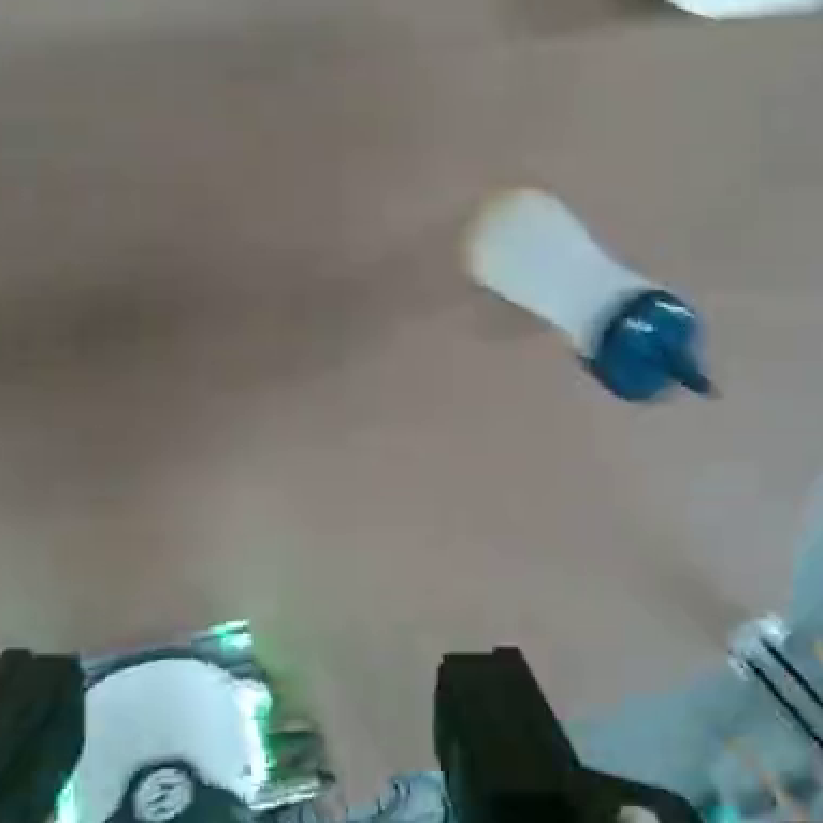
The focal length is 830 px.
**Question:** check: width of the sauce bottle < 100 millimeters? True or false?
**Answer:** True.

